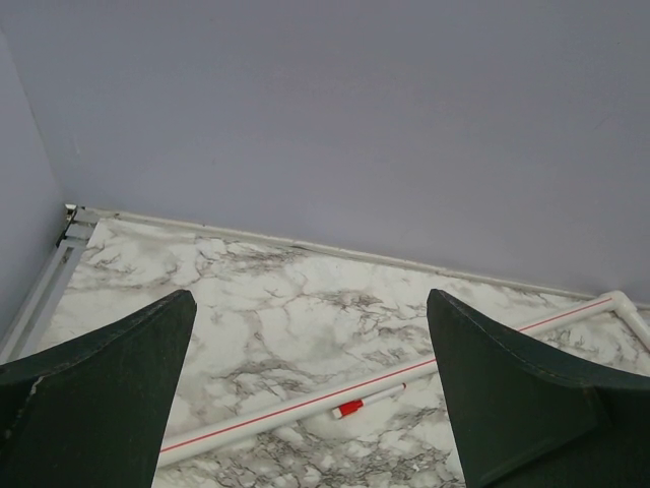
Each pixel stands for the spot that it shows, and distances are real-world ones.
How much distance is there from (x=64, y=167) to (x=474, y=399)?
0.61 meters

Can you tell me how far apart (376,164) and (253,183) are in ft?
0.57

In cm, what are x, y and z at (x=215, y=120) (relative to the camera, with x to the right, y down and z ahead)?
(-13.7, -15.6, 48.1)

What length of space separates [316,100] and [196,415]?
0.39m

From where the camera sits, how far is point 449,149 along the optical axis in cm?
50.7

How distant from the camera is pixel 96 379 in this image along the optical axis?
0.09 m

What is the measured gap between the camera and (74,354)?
0.09 meters

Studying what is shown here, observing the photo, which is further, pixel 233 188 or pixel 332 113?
pixel 233 188

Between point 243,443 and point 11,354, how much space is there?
0.931ft

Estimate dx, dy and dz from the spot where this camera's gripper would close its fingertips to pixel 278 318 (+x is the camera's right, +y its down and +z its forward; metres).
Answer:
(-0.063, 0.079, 0.408)

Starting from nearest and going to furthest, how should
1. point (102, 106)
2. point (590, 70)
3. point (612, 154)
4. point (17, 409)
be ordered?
point (17, 409)
point (590, 70)
point (102, 106)
point (612, 154)

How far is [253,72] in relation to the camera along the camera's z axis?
431 millimetres

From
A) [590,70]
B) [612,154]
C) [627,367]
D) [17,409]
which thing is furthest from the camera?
[627,367]

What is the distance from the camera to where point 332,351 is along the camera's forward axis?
1.800 ft

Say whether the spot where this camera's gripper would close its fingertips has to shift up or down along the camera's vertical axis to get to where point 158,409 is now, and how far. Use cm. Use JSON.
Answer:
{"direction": "down", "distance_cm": 2.9}

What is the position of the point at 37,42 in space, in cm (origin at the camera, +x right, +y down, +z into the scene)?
(-30.2, -21.4, 40.9)

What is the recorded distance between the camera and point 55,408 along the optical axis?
0.07 metres

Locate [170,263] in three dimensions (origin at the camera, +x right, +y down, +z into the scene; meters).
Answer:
(-0.225, 0.021, 0.564)

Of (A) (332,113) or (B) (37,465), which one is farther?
(A) (332,113)

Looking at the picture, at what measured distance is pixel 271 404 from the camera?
484 millimetres

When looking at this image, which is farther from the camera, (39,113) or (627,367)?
(627,367)

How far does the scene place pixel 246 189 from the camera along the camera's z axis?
56.8cm

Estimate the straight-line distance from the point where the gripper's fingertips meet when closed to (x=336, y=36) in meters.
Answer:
0.34

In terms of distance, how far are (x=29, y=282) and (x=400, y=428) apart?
517 mm

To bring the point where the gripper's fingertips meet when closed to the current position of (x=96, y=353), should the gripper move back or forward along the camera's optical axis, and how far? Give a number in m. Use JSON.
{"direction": "back", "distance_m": 0.061}

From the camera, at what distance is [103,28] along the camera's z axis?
39.7 centimetres

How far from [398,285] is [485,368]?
56.6cm
